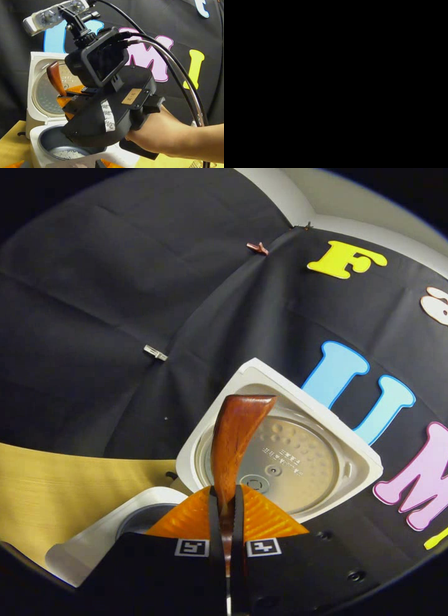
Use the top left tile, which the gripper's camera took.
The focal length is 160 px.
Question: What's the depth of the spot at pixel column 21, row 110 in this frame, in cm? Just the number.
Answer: 73.3

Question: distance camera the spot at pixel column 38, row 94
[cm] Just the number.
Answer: 41.0

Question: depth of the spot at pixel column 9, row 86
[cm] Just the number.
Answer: 68.0

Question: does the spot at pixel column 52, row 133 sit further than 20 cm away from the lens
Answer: yes

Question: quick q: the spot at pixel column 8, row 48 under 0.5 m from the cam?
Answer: no

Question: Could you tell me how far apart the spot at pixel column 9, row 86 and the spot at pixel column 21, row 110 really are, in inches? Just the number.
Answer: 6.8

